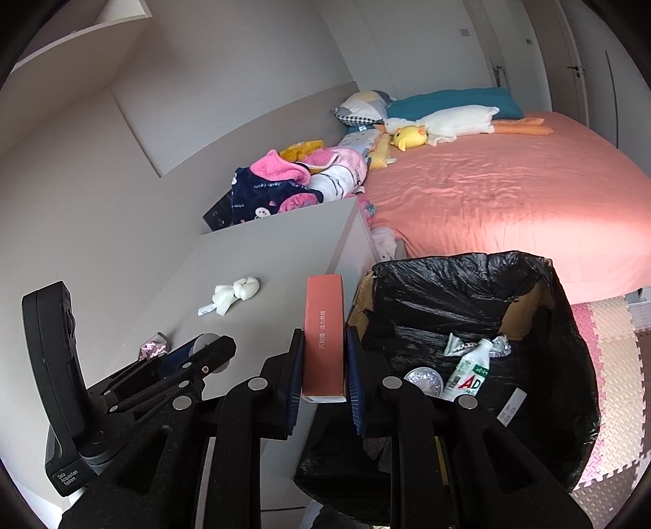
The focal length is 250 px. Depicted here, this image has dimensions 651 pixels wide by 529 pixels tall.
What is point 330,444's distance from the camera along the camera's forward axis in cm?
25.7

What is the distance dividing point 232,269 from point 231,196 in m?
0.400

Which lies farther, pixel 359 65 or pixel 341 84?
pixel 359 65

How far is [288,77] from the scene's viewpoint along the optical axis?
42.57 inches

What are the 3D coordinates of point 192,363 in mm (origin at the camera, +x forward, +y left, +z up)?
(139, 87, -59)

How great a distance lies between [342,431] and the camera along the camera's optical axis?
28.7 centimetres

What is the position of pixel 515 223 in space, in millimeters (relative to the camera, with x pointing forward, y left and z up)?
(613, -602, 161)

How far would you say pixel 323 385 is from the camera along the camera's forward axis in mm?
100

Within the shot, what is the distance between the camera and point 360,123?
5.189 feet

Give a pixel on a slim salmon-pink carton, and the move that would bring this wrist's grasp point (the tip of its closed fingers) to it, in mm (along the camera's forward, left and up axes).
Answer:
[324, 337], offset (-16, 2, 7)

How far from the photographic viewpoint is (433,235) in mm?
753

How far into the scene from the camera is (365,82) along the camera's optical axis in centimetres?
211.3

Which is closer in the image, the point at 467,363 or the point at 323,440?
the point at 323,440

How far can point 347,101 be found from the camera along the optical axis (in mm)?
1620

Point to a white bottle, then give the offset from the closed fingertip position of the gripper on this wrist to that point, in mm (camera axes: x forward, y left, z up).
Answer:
(467, 370), offset (247, -255, -139)

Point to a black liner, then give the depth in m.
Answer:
[467,285], 0.355 m

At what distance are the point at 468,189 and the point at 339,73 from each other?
1.891m

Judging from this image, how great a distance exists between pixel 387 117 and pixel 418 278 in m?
1.623

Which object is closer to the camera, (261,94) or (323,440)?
(323,440)

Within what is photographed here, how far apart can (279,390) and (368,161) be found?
1305 mm
